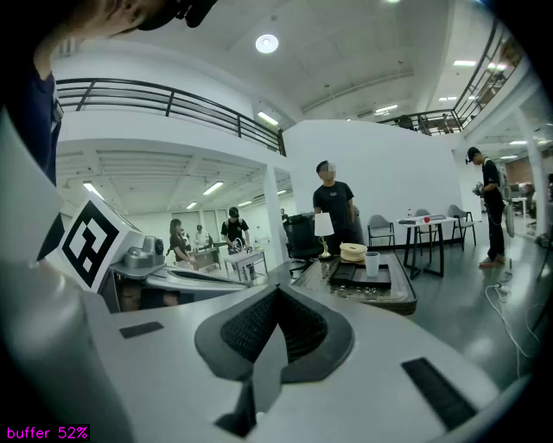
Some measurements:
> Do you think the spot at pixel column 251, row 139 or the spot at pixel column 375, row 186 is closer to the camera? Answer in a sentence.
When the spot at pixel column 251, row 139 and the spot at pixel column 375, row 186 are compared by distance to the camera, the closer is the spot at pixel column 375, row 186.
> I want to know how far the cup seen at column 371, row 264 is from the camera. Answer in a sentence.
Looking through the camera, the cup seen at column 371, row 264 is about 0.57 metres away.
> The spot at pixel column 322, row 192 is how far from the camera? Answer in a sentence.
In camera coordinates, the spot at pixel column 322, row 192 has a depth of 1.55 metres.
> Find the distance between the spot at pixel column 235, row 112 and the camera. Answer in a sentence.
Along the camera's viewing axis, the spot at pixel column 235, row 112 is 2.44 metres out.
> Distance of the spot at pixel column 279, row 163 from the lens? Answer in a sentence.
The z-distance from the camera to the spot at pixel column 279, row 163 is 3.20 metres.
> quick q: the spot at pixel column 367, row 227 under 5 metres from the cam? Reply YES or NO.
YES
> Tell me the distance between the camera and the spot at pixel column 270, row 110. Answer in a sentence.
The camera is separated from the spot at pixel column 270, row 110 by 4.56 metres.
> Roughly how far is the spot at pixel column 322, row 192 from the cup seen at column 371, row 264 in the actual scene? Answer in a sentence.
The actual distance between the spot at pixel column 322, row 192 and the cup seen at column 371, row 264 is close to 1.14 metres.
